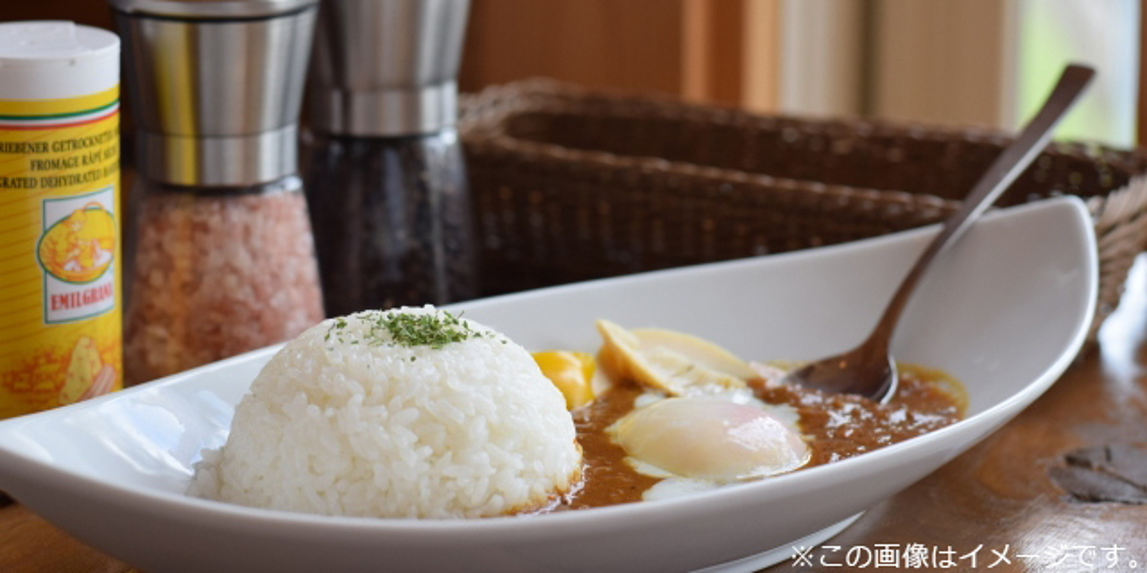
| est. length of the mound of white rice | 10.4 centimeters |
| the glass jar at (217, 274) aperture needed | 7.0 centimeters |
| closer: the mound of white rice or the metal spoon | the mound of white rice |
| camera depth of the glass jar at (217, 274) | 59.8 centimeters |
